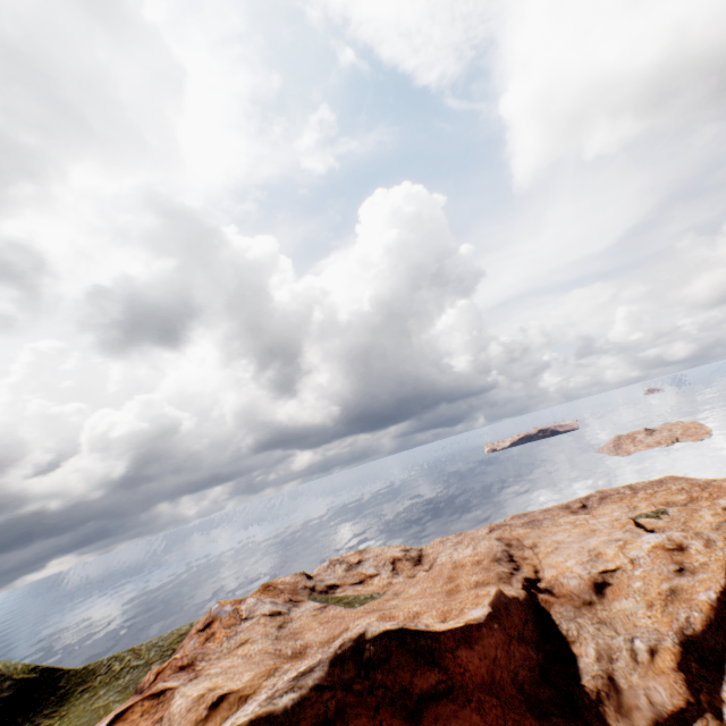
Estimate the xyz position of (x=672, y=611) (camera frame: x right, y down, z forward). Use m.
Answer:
(19.80, 15.95, 23.25)

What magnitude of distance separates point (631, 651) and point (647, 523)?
25176 mm

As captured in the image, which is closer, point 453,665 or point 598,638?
point 453,665

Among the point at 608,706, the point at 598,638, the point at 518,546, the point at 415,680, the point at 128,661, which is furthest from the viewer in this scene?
the point at 518,546

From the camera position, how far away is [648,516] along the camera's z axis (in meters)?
43.7

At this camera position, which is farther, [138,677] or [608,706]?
[138,677]

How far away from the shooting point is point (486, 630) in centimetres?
1855

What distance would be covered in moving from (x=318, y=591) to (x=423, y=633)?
18.2m

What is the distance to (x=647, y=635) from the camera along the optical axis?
2203cm

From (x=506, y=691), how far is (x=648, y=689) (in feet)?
28.5

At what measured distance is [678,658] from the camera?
803 inches

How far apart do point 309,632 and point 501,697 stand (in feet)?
36.2

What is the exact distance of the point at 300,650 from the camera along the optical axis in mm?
20188

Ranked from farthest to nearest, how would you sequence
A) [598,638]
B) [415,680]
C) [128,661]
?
[128,661], [598,638], [415,680]

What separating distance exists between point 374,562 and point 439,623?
24.1m

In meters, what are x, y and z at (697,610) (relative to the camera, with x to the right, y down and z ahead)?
(20.98, 15.57, 22.80)

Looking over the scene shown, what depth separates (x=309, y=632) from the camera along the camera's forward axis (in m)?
22.1

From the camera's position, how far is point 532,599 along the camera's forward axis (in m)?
27.0

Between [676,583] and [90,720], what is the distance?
39164mm

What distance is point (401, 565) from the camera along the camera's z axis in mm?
39719

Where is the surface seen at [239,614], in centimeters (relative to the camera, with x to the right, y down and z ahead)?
(-824, 1683, 2431)

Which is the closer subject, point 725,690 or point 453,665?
point 453,665

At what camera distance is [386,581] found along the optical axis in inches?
1396
